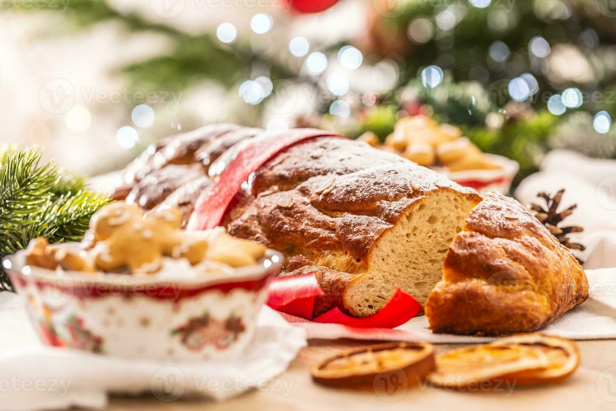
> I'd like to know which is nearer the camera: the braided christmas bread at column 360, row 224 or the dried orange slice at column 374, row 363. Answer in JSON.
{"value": "dried orange slice"}
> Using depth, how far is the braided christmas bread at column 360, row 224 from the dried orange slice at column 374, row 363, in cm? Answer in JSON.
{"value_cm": 11.7}
